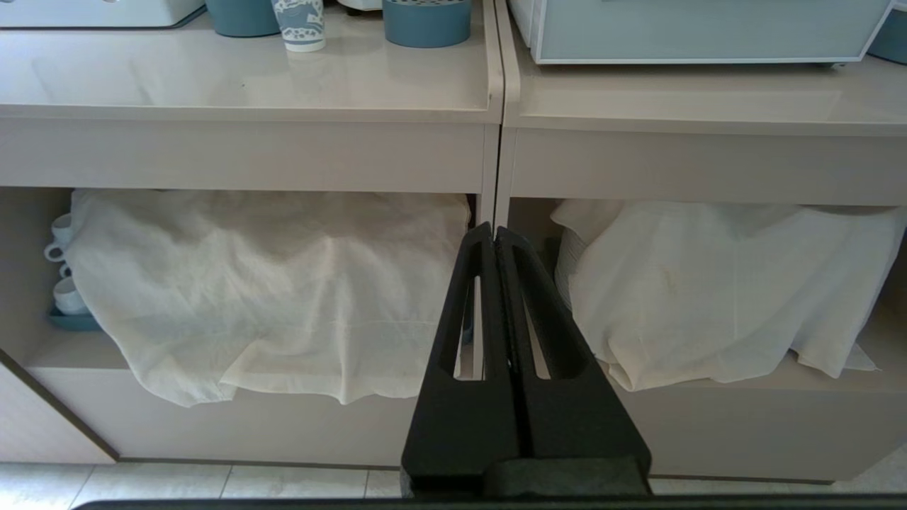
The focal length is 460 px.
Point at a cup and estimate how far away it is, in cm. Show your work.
Pixel: (301, 25)
Opposite edges: (279, 27), (324, 24)
Size in the image = √((324 − 279)² + (27 − 24)²) = 45 px
Real size ≈ 5.4 cm
Distance from the camera = focal length × real size / size in the image = 460 × 5.4 / 45 = 55.2 cm
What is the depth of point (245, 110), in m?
0.461
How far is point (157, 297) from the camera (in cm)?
78.8
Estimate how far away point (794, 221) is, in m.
0.667
